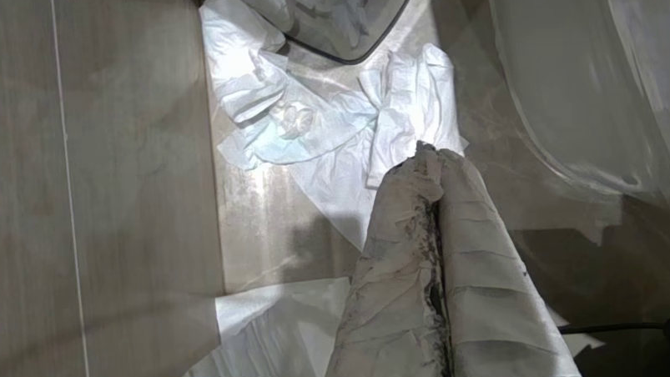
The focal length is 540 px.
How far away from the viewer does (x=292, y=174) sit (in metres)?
0.62

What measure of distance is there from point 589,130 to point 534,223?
4.56 inches

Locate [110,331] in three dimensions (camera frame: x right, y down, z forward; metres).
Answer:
(-0.155, 0.100, 0.385)

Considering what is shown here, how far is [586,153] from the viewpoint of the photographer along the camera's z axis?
0.58m

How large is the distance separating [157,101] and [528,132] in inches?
15.27

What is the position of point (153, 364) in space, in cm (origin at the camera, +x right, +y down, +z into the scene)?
(-14.5, 14.2, 44.4)

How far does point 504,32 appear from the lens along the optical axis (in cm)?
58.7

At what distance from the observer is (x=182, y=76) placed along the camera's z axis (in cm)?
55.9

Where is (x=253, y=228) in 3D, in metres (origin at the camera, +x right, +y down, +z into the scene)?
(-0.090, 0.046, 0.617)

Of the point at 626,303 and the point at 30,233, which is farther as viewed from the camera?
the point at 626,303

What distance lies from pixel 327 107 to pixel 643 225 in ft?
1.22

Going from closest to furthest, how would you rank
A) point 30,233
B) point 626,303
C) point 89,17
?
point 30,233 < point 89,17 < point 626,303

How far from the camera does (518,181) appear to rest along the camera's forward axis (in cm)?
59.7

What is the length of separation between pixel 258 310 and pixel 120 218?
21.4cm

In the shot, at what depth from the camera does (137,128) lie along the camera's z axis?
456 mm

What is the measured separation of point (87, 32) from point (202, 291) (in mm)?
268

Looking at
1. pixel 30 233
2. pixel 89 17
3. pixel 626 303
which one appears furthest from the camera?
pixel 626 303

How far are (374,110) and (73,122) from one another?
1.054ft

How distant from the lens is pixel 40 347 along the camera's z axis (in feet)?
1.02

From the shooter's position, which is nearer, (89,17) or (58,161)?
(58,161)

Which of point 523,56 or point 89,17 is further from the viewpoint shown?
point 523,56

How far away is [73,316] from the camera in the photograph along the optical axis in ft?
1.14

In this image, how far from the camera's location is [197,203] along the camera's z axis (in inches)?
22.44
